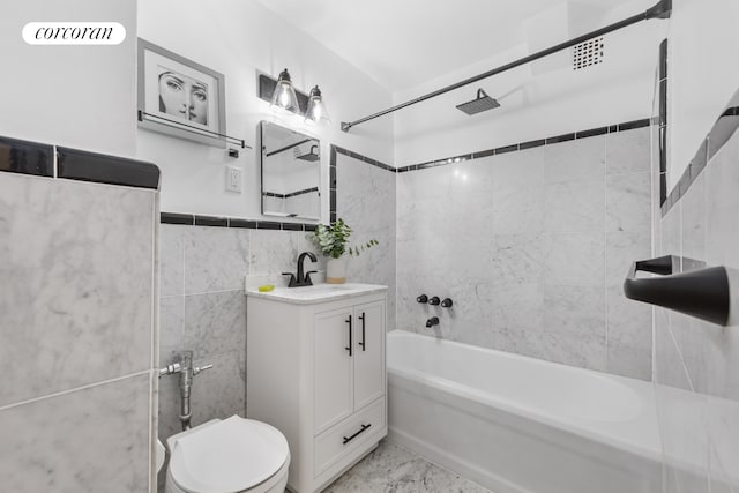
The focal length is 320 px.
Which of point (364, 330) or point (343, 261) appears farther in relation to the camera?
point (343, 261)

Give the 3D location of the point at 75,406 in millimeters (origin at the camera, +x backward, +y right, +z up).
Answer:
(-359, -327, -178)

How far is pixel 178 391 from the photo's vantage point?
1.46m

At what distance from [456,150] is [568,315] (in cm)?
143

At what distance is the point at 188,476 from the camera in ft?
3.60

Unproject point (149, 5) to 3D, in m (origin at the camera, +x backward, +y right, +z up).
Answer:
(-1.42, -0.97, 1.06)

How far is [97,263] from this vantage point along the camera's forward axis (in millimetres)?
375

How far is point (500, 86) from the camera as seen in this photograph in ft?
7.66

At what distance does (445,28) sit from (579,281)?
1.83 m

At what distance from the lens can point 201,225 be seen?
1557 mm

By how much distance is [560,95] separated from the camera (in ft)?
6.93

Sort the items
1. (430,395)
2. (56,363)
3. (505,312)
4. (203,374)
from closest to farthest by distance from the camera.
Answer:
(56,363), (203,374), (430,395), (505,312)

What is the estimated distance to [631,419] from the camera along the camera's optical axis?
5.10 feet

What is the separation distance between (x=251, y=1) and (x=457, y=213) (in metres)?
1.90

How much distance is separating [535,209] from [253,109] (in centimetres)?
188

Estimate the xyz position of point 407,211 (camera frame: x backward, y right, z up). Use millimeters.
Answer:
(-2838, 330, 305)

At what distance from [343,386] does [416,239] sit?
4.81ft

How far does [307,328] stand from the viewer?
1472 mm

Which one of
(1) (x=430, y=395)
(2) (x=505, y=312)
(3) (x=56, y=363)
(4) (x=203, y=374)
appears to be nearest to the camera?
(3) (x=56, y=363)

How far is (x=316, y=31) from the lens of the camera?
83.4 inches

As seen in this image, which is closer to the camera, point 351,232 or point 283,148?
point 283,148

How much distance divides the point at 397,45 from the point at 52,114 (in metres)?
2.35
